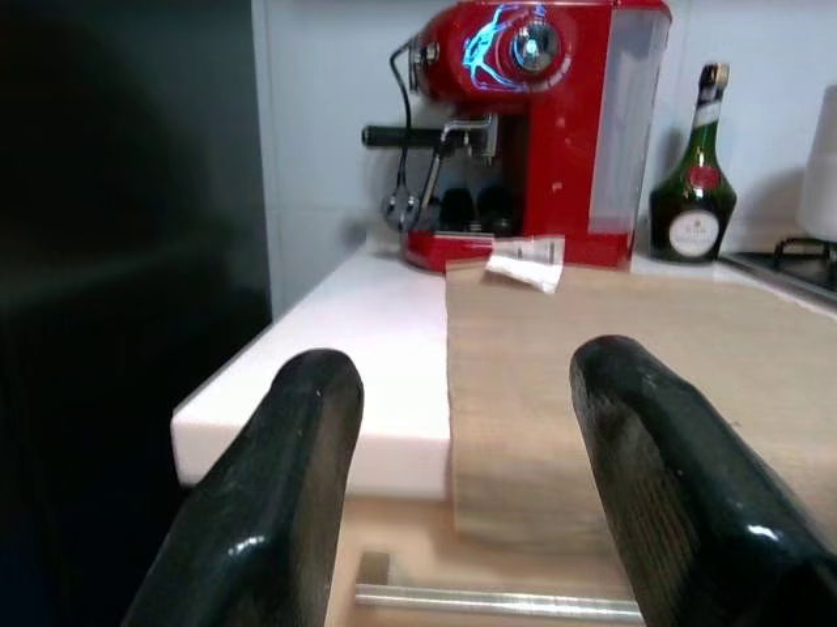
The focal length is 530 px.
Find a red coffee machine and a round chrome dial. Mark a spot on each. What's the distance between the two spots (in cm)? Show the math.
Red coffee machine: at (547, 84), depth ≈ 52.0 cm
Round chrome dial: at (536, 45), depth ≈ 50.8 cm
Difference across the image ≈ 3.5 cm
Depth difference = 52.0 - 50.8 = 1.2 cm
Total distance = √(difference across the image² + depth difference²) = √(3.5² + 1.2²) = 3.7 cm
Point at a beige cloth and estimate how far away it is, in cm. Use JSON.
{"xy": [760, 353], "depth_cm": 36.1}
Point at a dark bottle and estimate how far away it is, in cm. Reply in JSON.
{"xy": [693, 203], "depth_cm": 65.1}
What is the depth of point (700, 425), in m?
0.067
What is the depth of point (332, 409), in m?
0.081
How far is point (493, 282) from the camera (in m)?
0.521
